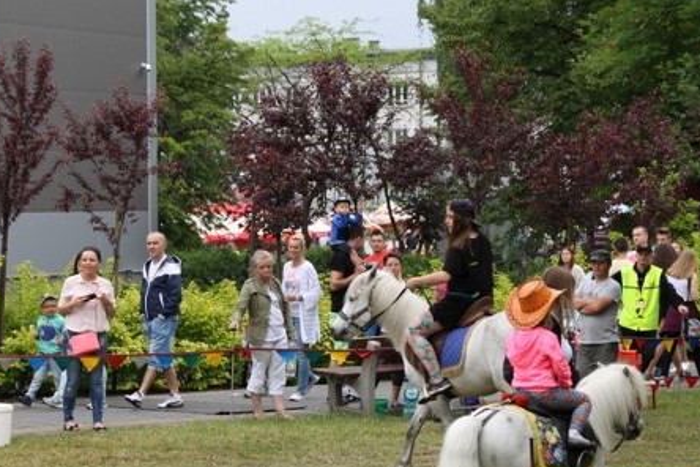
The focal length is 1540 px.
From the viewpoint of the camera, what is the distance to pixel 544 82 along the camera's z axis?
42.1 m

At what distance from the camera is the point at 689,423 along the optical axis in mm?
17037

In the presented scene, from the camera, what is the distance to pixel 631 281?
18729 mm

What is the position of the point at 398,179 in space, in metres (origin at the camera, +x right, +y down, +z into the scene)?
(0.89, -1.00, 28.44)

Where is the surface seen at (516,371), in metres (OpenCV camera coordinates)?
(1.03, 0.85, 9.50)

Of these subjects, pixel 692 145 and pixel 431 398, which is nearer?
pixel 431 398

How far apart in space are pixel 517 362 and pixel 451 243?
3935mm

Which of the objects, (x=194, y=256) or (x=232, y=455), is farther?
(x=194, y=256)

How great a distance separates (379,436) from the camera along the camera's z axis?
51.4 ft

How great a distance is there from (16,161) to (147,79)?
13955mm

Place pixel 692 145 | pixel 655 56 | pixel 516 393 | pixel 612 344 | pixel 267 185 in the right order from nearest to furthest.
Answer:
1. pixel 516 393
2. pixel 612 344
3. pixel 655 56
4. pixel 267 185
5. pixel 692 145

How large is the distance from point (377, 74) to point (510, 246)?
4.87 m

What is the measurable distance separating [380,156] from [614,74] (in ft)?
18.5

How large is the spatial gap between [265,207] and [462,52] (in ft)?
16.0

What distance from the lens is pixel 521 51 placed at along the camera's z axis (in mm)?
42542

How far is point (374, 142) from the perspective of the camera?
2875cm

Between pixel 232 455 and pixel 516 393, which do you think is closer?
pixel 516 393

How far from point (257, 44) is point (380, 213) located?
32.1 m

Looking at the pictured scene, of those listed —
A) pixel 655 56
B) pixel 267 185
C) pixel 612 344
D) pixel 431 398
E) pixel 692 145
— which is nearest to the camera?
pixel 431 398

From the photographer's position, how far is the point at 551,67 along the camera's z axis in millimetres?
42532

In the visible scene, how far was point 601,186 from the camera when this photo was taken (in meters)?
30.0

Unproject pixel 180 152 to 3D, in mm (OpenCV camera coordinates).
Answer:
(-5345, -2558, 48537)

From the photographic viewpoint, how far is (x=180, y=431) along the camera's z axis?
16016mm
